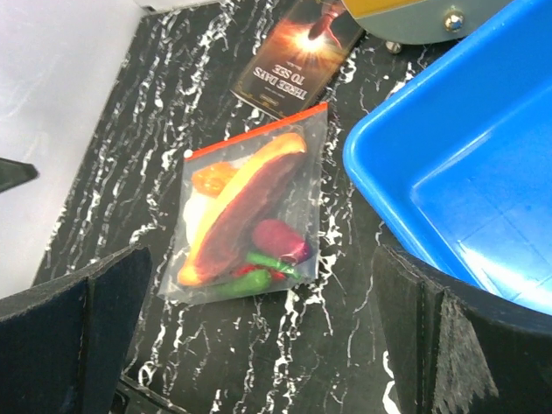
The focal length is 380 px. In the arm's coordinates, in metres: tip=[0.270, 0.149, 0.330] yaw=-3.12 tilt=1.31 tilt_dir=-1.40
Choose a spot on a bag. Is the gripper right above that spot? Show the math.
Bag: at (246, 245)
Where the gripper would land: (412, 322)
Offset right in the picture ~ -0.176 m
Offset up in the picture ~ 0.099 m
Picture right, in the arm's axes = (cos(yaw), sin(yaw)) = (cos(-3.12), sin(-3.12)) = (-1.000, -0.022)
Picture up, in the arm's axes = (-sin(yaw), cos(yaw)) = (0.022, -1.000)
Move = offset right * picture right + offset up * picture up = -0.176 * (-1.000, -0.022) + 0.099 * (0.022, -1.000) = (0.178, -0.095) m
Goal = tip + move = (0.270, 0.149) + (0.178, -0.095) = (0.448, 0.054) m
Length of the move = sqrt(0.178**2 + (-0.095)**2) = 0.202 m
Lined up (within 0.02 m)? 0.202 >= 0.02, so no
